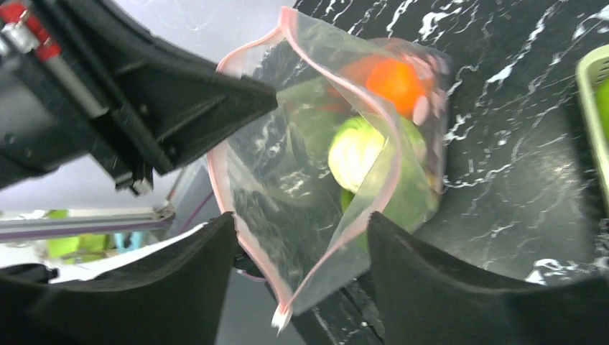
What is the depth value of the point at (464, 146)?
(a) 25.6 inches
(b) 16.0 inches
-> (b) 16.0 inches
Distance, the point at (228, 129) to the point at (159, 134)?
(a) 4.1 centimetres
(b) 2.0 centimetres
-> (a) 4.1 centimetres
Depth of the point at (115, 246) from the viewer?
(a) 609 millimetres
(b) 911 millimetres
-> (b) 911 millimetres
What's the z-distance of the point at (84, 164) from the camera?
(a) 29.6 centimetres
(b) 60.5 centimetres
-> (b) 60.5 centimetres
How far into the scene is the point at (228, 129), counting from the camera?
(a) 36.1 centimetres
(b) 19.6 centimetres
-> (b) 19.6 centimetres
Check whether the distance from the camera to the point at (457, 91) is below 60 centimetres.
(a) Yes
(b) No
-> (a) Yes
